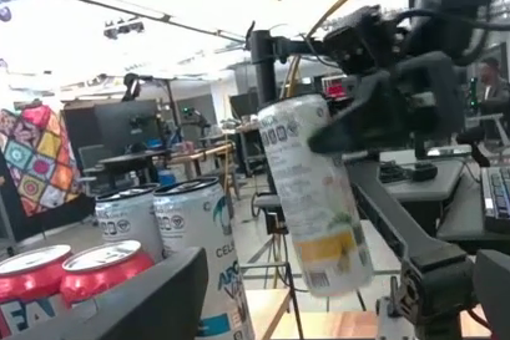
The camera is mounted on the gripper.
<question>Tell me if the tool tip is pointed at the white can with no more than 3cm of miss.</question>
<answer>no</answer>
<question>How far should I advance the hand so its fingertips are level with the white can (centimeters)?</question>
<answer>18.8</answer>
